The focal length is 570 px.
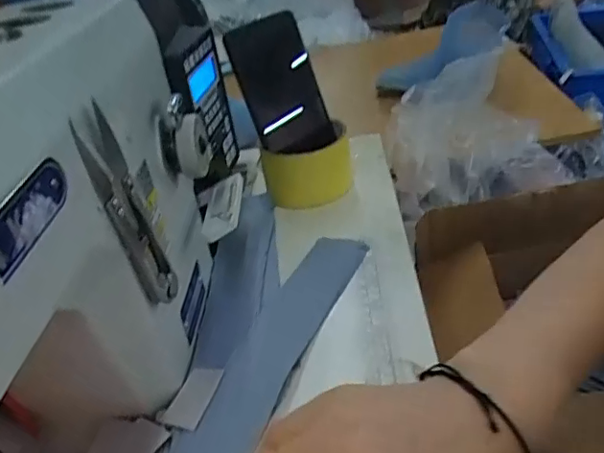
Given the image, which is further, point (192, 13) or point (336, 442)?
point (192, 13)

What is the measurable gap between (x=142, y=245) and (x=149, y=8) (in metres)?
0.164

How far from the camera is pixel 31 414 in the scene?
33.3cm

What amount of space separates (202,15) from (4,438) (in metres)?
0.342

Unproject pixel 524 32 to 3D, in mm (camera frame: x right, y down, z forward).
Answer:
(418, -364, 1060)

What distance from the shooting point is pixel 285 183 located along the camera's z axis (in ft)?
1.730

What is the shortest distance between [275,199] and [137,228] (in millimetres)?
254

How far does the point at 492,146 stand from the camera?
59.2cm

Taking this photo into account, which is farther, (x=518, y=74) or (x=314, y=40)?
(x=314, y=40)

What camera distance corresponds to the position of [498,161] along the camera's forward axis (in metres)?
0.587

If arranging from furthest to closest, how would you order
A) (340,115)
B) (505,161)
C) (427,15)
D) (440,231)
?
(427,15)
(340,115)
(505,161)
(440,231)

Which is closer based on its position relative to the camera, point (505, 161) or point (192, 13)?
point (192, 13)

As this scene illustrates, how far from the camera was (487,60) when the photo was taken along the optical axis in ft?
1.871

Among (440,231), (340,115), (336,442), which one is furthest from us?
(340,115)

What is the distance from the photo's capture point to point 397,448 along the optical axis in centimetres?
22.4

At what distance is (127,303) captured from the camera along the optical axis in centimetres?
29.3

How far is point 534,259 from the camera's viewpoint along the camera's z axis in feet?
1.581

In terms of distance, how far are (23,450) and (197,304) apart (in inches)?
5.24

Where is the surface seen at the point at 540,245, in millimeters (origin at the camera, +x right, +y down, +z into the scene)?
(198, 16, 470)

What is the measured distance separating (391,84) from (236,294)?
1.411ft

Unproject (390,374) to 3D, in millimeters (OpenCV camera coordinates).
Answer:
(55, 92, 351)

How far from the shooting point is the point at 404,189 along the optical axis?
0.580 metres

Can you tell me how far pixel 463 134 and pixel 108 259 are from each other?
422 mm
